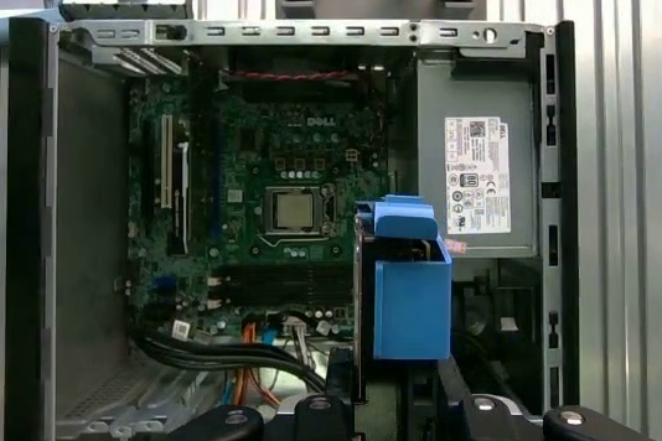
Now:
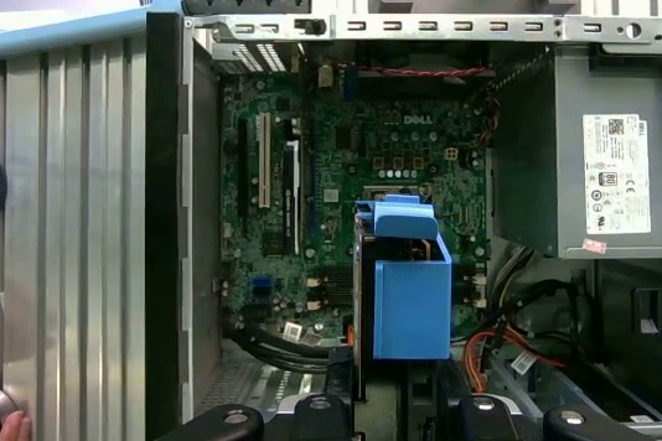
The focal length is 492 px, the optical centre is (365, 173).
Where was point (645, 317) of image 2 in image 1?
[506, 315]
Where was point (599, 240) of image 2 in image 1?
[459, 240]
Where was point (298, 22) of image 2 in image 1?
[159, 28]
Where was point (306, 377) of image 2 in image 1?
[202, 374]
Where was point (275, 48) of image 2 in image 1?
[159, 52]
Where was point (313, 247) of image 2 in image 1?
[216, 246]
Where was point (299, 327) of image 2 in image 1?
[188, 325]
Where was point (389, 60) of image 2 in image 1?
[256, 64]
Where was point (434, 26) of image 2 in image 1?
[291, 31]
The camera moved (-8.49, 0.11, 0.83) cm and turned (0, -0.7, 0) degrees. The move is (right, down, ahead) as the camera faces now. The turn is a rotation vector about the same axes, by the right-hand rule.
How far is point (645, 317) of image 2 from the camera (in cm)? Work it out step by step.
Same point in image 1: (506, 315)
Lens distortion: small
With the camera's turn undone = (506, 315) rotated by (0, 0.7, 0) degrees = (513, 316)
Shift in x = 513 - 645 = -132 px
Pixels from centre = 513 - 365 = 148 px
Depth = (focal length · move right - pixels from centre · move ahead) / shift = (492 · (-8.49) - 148 · 0.83) / (-132) = (-4177.08 - 122.84) / (-132) = -4299.92 / (-132) = 32.6 cm
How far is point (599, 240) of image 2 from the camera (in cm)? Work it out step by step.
Same point in image 1: (459, 240)
Lens distortion: small
With the camera's turn undone = (459, 240) rotated by (0, 0.7, 0) degrees = (465, 240)
Shift in x = 465 - 599 = -134 px
Pixels from centre = 465 - 365 = 100 px
Depth = (focal length · move right - pixels from centre · move ahead) / shift = (492 · (-8.49) - 100 · 0.83) / (-134) = (-4177.08 - 83) / (-134) = -4260.08 / (-134) = 31.8 cm
